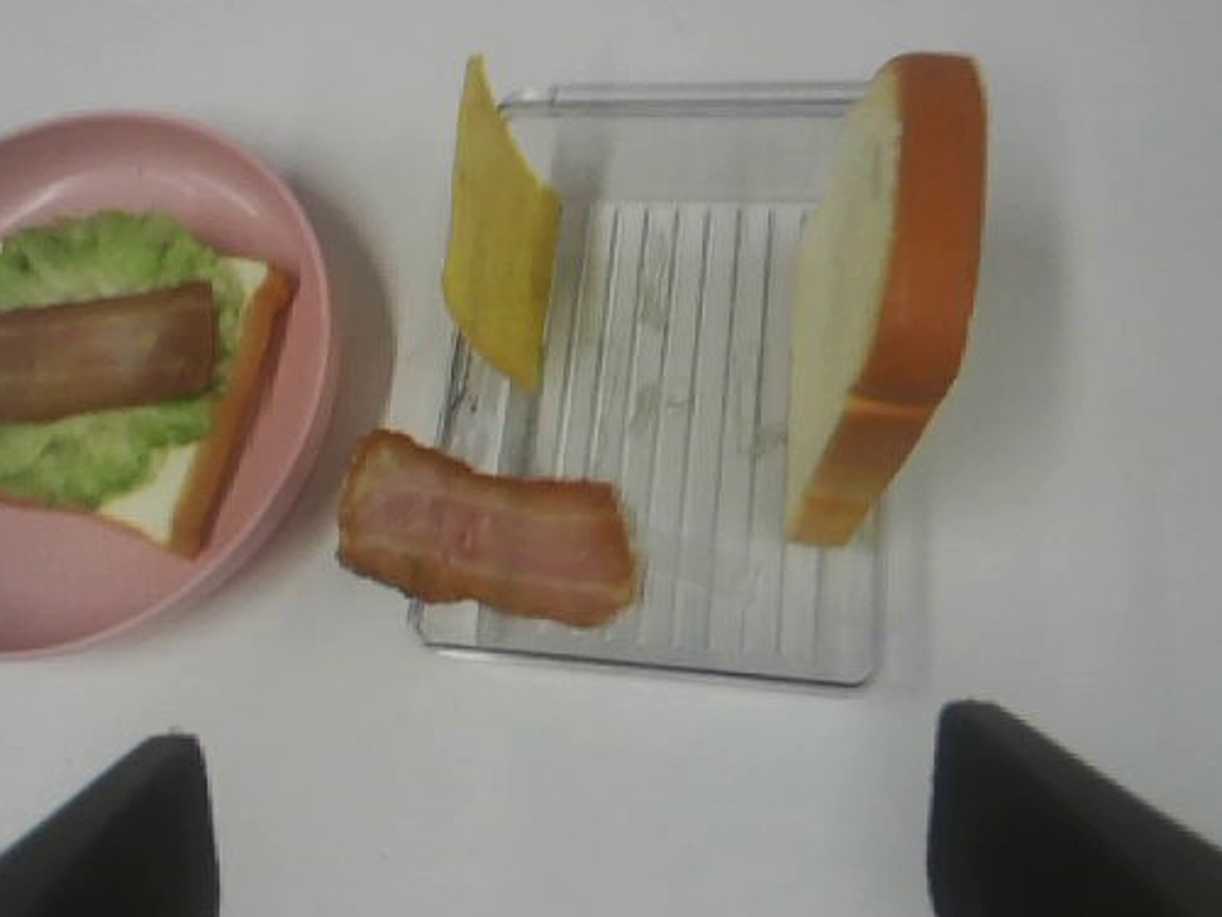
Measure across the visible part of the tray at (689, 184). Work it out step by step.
True size: about 18.9 cm
Edges: (644, 667), (659, 86)
Apparent size = sqrt((659 - 644)^2 + (667 - 86)^2) = 581 px
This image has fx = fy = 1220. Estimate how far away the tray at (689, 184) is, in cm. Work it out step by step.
Distance = focal length * true size / apparent size = 1220 * 18.9 / 581 = 39.7 cm
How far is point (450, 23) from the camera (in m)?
0.483
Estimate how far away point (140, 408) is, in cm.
41.5
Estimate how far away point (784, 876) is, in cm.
35.9
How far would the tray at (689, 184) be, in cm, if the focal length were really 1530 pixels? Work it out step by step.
Distance = focal length * true size / apparent size = 1530 * 18.9 / 581 = 49.8 cm
